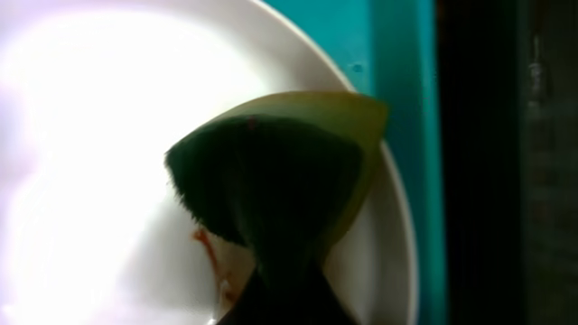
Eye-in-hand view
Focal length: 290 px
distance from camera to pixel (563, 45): 0.09m
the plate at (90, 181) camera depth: 0.10m
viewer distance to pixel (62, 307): 0.11m
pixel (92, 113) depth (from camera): 0.10m
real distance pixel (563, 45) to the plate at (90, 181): 0.16m
